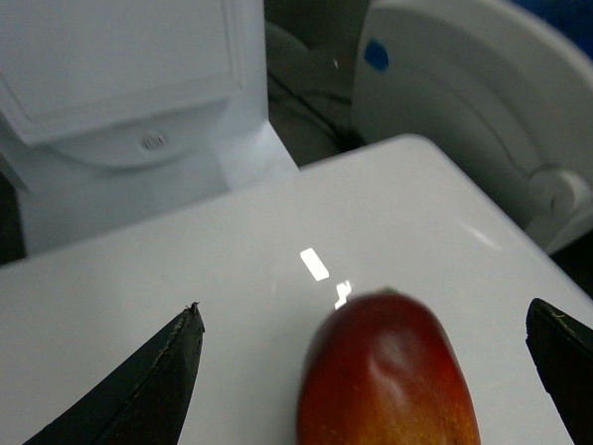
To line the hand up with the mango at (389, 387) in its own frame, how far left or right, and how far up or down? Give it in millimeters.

The in-plane displacement from the gripper axis to the mango at (389, 387) amounts to 12 millimeters to the right and 41 millimeters down.

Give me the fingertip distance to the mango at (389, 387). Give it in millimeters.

About 43 millimeters straight-line.

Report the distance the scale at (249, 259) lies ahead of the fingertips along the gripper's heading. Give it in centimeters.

Close to 11.6 centimeters.

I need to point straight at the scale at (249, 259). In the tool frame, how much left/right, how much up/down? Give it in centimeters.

The in-plane displacement from the gripper axis to the scale at (249, 259) amounts to 5.3 centimeters to the left and 6.5 centimeters down.

